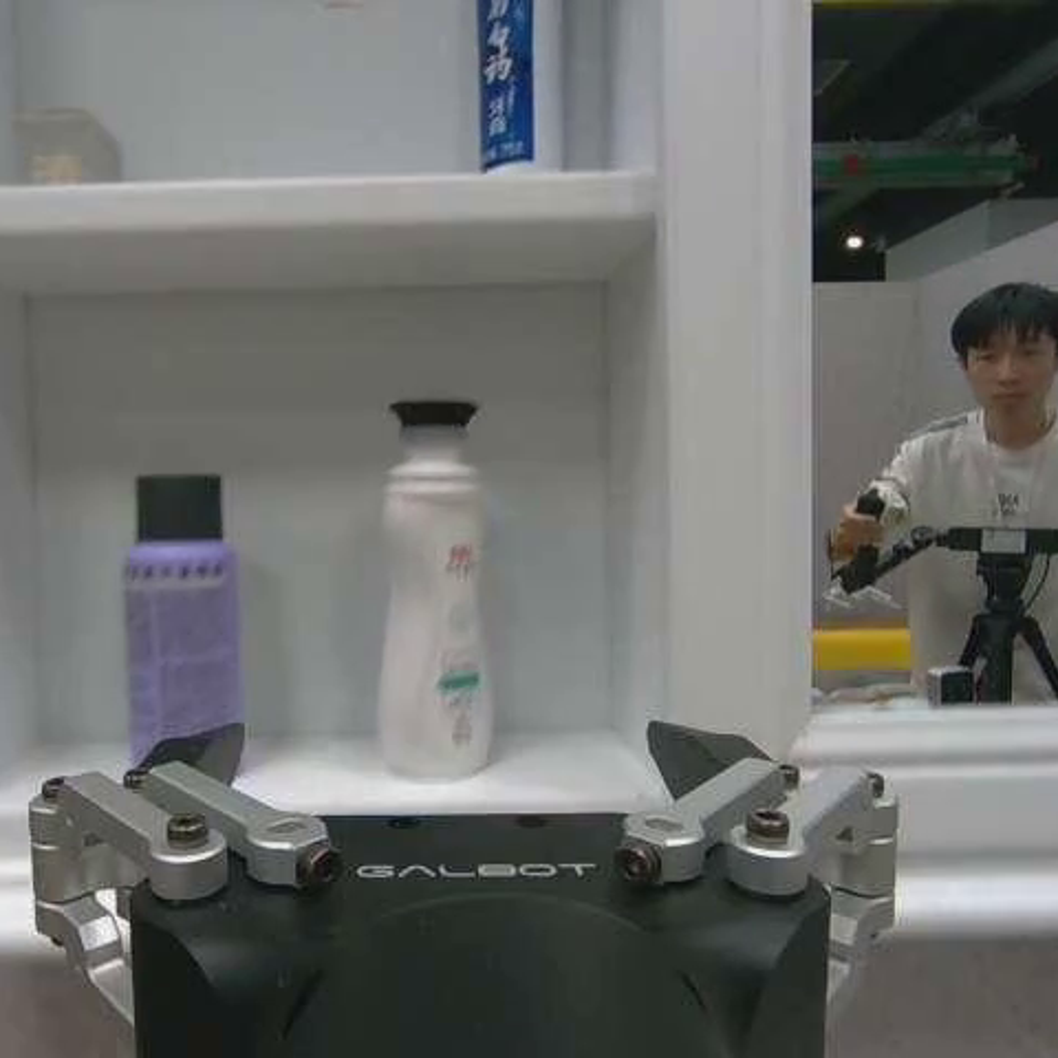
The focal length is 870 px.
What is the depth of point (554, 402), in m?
0.367
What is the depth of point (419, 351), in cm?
37.0
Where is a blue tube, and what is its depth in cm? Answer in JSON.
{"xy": [508, 84], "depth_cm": 34.5}
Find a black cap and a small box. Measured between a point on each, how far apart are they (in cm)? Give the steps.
Black cap: pixel (179, 510), depth ≈ 32.3 cm
Small box: pixel (71, 148), depth ≈ 33.3 cm
Offset across the image ≈ 14.8 cm
Depth offset = 33.3 - 32.3 = 1.0 cm
Distance = sqrt(offset across the image^2 + depth offset^2) = sqrt(14.8^2 + 1.0^2) = 14.8 cm
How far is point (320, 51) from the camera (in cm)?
37.7
